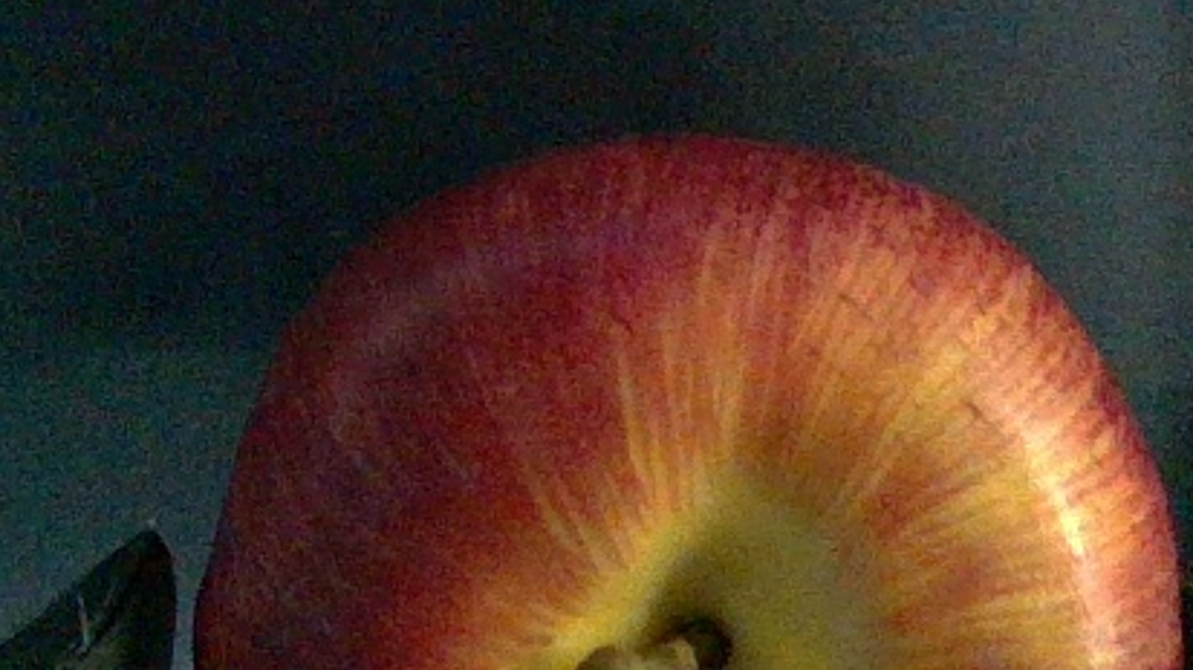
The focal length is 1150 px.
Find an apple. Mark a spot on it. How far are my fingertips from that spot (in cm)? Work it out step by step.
Where the fingertips would meet: pixel (642, 584), depth ≈ 10.0 cm
Apple: pixel (498, 457), depth ≈ 7.0 cm
Forward = object depth - fingertip depth = 7.0 - 10.0 = -3.0 cm
Right of the fingertips ≈ -1.1 cm
Down from the fingertips ≈ -1.5 cm
Straight-line distance = √(forward² + right² + down²) = √((-3.0)² + (-1.1)² + (-1.5)²) = 3.5 cm
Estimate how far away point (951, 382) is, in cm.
7.1
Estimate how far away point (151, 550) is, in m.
0.095
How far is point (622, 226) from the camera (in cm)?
7.2
